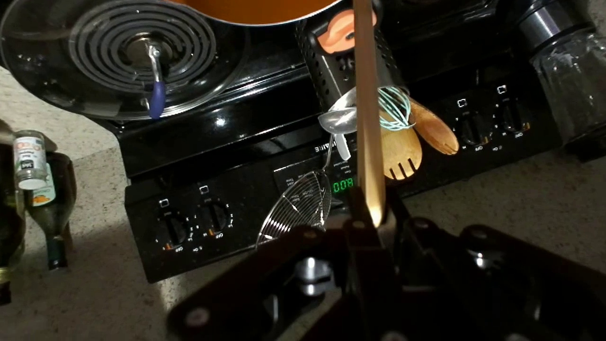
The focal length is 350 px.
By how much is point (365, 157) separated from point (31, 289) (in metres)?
0.832

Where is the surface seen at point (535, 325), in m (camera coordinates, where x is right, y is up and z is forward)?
(0.048, -0.032, 0.072)

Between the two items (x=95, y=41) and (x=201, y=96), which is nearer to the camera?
(x=95, y=41)

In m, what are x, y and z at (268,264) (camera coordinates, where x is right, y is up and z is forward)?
(-0.011, -0.028, 0.103)

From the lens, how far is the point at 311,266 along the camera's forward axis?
11.8cm

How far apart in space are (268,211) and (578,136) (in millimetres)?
565

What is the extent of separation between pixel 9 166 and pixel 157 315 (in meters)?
0.388

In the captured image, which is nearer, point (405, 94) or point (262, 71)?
point (405, 94)

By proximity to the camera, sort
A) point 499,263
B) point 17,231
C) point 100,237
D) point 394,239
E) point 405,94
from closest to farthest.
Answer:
1. point 499,263
2. point 394,239
3. point 405,94
4. point 17,231
5. point 100,237

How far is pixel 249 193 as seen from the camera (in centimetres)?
59.3

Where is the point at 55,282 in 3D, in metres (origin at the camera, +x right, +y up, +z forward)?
(-0.505, -0.226, 0.702)

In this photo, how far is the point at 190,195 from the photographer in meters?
0.592

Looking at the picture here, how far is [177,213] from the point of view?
23.10 inches

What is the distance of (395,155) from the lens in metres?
0.431

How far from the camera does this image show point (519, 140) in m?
0.594

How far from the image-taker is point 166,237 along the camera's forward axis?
57.3 cm

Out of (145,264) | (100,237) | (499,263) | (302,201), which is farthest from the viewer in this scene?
(100,237)

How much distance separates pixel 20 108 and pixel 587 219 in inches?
40.65

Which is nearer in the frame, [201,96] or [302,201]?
[302,201]

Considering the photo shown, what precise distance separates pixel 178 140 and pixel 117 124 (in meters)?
0.107

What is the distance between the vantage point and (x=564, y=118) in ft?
2.097

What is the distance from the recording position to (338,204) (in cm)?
59.0

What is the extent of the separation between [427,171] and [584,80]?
35.3cm
